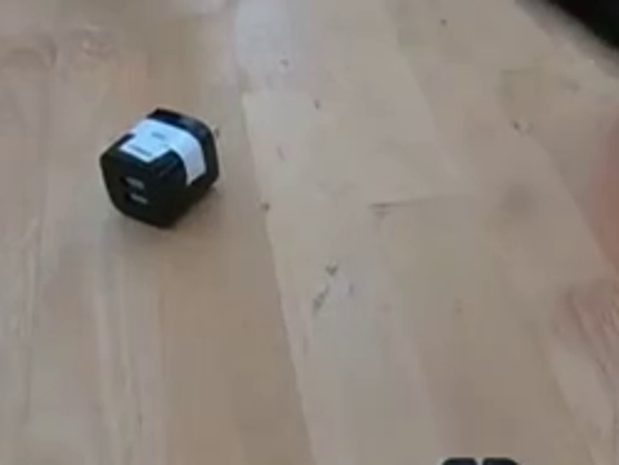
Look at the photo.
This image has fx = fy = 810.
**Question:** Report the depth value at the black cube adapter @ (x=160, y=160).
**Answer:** About 12.7 inches.

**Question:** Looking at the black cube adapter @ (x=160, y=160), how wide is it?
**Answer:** About 2.0 inches.

